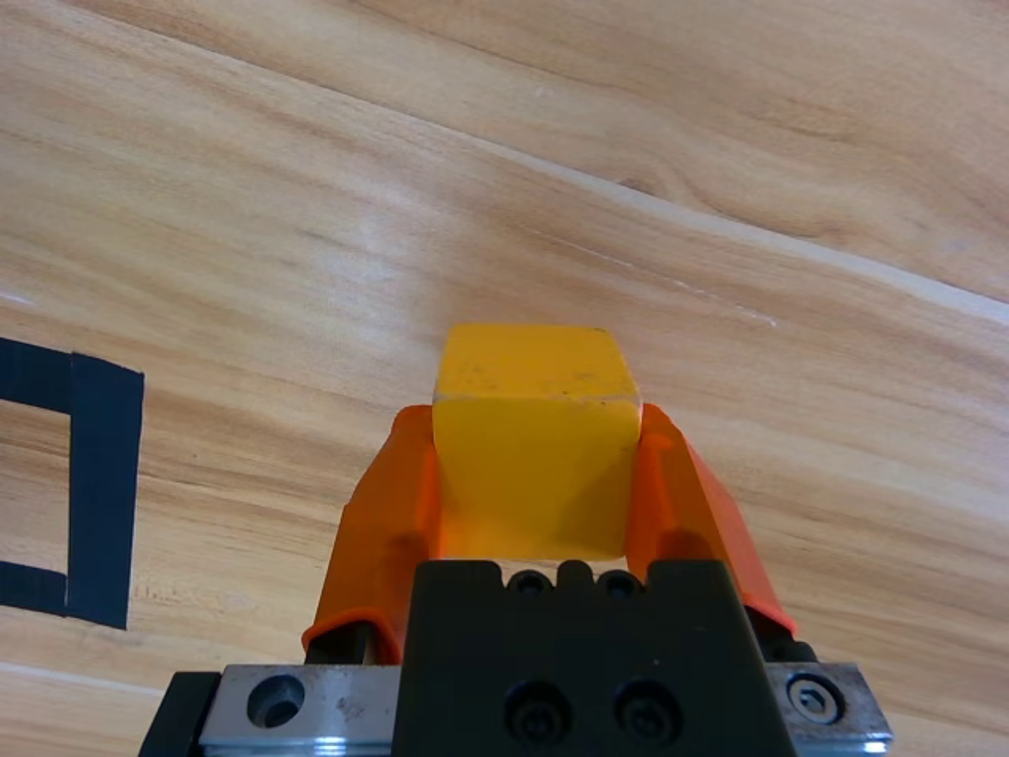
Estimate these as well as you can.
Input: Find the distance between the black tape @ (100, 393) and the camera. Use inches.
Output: I'd estimate 7.0 inches.
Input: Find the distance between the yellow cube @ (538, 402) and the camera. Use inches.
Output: I'd estimate 4.7 inches.
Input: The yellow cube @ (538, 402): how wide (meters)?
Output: That'd be about 0.040 meters.
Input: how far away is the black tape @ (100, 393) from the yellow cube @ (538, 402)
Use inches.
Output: The distance is about 5.4 inches.
